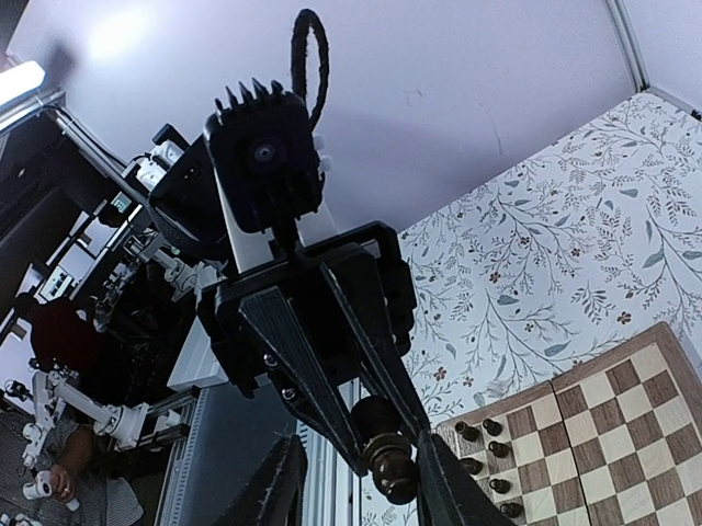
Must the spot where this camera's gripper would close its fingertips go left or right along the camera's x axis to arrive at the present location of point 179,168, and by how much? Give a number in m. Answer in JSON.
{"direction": "left", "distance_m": 0.099}

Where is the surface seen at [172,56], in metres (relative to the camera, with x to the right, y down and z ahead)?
(-0.340, -0.384, 0.577)

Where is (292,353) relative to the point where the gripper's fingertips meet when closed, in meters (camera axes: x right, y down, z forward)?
(-0.023, -0.019, 0.036)

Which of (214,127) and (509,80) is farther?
(509,80)

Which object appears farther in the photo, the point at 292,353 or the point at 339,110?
the point at 339,110

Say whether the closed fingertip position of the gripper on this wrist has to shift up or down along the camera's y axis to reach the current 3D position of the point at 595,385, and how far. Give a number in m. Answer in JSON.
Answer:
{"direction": "down", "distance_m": 0.074}

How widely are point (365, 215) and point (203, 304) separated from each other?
653 mm

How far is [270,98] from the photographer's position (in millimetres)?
112

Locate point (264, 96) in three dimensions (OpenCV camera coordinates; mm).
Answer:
(-29, -53, 112)

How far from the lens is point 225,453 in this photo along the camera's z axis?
0.65m

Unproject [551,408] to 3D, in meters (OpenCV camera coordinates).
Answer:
(0.203, 0.151, 0.326)

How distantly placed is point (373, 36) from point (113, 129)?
572 millimetres

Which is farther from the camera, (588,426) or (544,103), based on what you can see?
(544,103)

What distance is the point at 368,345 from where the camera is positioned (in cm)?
12.7

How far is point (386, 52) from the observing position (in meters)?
0.58

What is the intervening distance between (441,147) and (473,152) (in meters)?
0.07

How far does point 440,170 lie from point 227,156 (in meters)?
0.66

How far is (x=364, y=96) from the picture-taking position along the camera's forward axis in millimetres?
633

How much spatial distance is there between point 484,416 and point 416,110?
0.53 meters

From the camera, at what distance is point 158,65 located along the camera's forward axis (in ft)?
1.92

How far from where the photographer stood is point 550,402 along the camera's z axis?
33.1cm

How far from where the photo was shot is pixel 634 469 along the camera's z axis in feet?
0.75

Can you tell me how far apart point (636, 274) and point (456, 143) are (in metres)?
0.43

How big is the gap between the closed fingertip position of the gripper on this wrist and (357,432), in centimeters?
1.7

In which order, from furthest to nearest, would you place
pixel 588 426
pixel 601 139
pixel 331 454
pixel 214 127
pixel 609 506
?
pixel 601 139 → pixel 331 454 → pixel 588 426 → pixel 609 506 → pixel 214 127

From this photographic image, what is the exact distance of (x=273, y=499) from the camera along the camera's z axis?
66 mm

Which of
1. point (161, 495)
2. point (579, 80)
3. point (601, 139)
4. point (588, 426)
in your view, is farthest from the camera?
point (161, 495)
